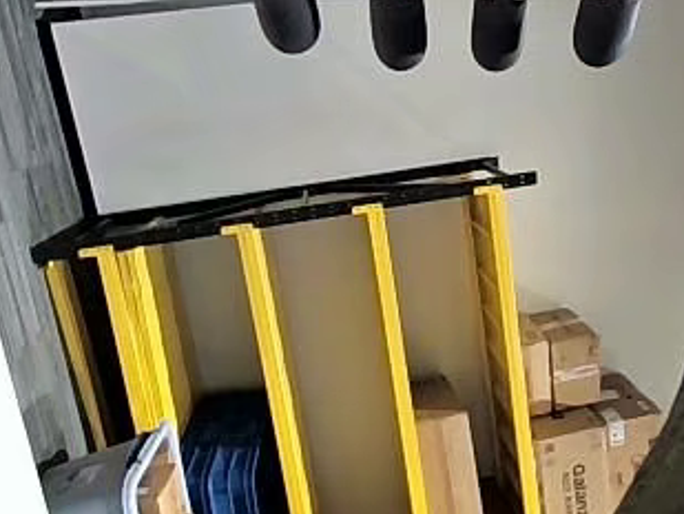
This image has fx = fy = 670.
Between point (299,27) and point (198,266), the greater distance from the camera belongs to point (198,266).
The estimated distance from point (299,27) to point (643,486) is 0.14 m.
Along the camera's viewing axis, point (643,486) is 0.15 m out.
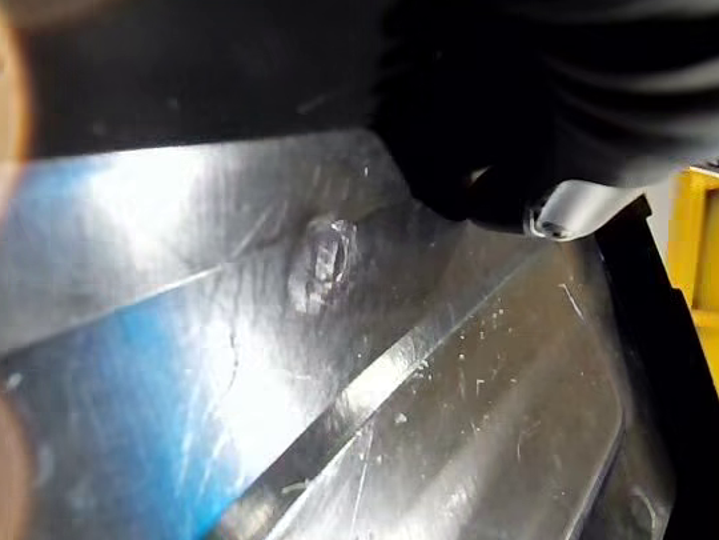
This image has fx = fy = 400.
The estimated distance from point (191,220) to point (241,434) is 0.04 m.
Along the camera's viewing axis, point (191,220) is 0.07 m out.
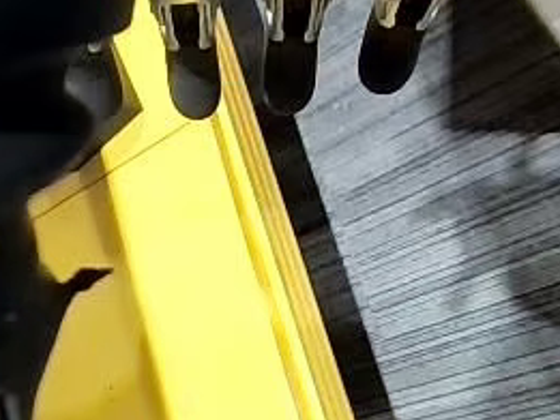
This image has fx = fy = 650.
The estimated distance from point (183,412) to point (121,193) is 0.19 m.
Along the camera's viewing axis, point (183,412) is 0.51 m out.
